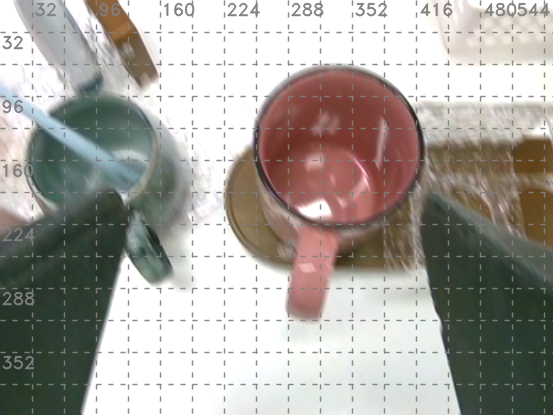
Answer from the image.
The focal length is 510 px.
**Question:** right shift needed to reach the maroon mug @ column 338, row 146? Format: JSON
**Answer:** {"value": true}

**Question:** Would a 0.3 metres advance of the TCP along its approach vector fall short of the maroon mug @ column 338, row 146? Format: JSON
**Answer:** {"value": false}

